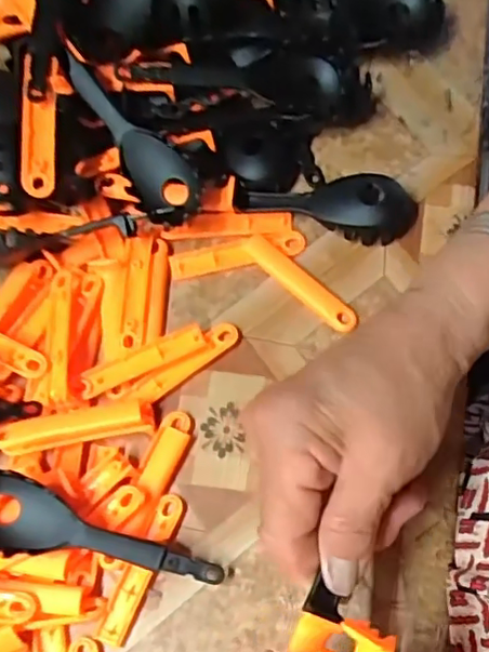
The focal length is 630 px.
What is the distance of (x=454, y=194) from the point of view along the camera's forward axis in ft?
1.231

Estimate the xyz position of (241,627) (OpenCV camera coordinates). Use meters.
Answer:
(-0.002, 0.146, 0.289)

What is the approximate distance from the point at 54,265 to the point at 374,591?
0.248 m

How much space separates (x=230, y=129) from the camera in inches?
15.14

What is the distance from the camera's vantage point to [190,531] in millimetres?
314

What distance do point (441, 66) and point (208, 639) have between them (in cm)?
36.2

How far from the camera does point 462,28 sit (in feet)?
1.393

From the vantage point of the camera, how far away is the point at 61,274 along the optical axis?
373 mm

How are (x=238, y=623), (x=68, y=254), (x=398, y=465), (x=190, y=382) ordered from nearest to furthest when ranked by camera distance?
(x=398, y=465) → (x=238, y=623) → (x=190, y=382) → (x=68, y=254)

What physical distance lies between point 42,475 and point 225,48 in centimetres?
26.9

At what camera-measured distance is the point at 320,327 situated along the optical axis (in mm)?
352

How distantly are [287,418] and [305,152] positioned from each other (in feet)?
0.693

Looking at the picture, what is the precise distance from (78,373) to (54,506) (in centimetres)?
7.5

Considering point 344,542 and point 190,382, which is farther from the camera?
point 190,382

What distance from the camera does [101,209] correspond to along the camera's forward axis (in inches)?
15.51

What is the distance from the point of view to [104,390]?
34.8 cm

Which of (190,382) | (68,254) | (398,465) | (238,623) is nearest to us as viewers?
(398,465)

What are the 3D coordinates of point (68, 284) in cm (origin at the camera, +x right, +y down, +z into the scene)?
(-9.2, -1.8, 37.2)

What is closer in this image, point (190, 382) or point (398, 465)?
point (398, 465)

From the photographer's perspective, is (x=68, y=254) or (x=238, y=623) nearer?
(x=238, y=623)

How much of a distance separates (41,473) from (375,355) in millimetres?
190

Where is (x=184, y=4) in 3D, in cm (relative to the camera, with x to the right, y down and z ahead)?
(-2.8, -17.0, 39.5)

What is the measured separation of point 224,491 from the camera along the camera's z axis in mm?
320
